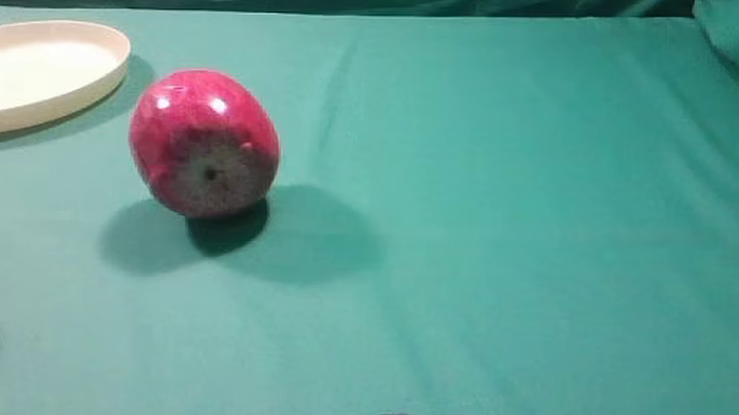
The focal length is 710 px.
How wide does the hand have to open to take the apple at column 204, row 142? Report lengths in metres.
0.074m
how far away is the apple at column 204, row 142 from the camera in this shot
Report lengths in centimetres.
36.3cm
